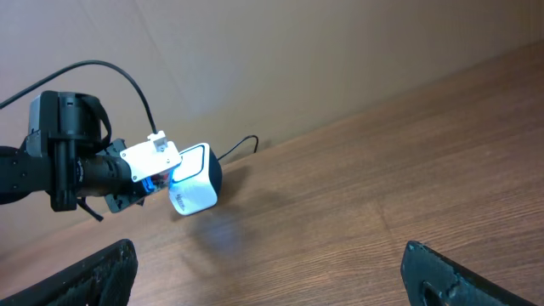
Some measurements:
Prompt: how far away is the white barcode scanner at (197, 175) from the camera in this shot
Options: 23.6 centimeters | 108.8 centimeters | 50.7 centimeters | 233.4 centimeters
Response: 50.7 centimeters

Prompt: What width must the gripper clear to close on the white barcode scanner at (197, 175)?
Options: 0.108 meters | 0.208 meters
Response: 0.108 meters

